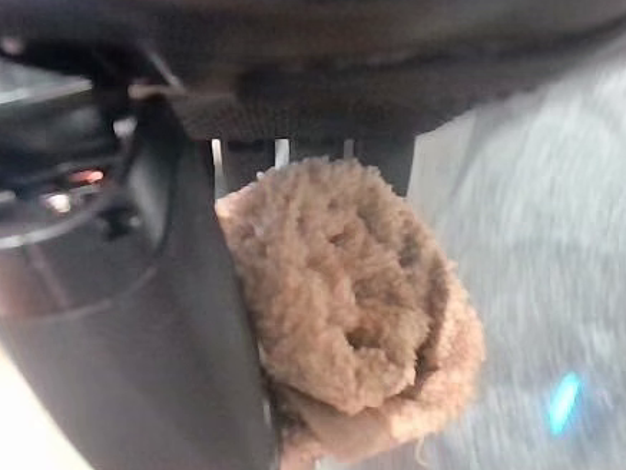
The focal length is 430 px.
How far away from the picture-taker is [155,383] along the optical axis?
6.6 centimetres

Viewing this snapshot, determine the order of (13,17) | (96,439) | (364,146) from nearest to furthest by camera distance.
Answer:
1. (13,17)
2. (96,439)
3. (364,146)

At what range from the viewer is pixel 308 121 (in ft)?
0.26

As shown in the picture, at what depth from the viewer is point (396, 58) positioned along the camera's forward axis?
0.195 ft

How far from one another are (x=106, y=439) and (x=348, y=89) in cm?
6.9

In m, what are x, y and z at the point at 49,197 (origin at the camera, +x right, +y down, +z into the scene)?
(-0.037, -0.005, 0.058)

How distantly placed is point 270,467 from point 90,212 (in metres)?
0.06

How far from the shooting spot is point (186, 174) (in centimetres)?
6.2

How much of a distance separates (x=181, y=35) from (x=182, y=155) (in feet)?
0.05

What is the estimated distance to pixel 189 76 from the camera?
61mm

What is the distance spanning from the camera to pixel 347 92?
0.220 ft

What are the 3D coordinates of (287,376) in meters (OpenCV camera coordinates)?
(-0.005, 0.028, 0.083)

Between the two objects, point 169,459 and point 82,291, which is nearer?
point 82,291

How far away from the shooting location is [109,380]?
0.206ft

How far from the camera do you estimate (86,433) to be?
2.64 inches

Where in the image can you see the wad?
(354, 301)

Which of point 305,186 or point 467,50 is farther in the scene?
point 305,186
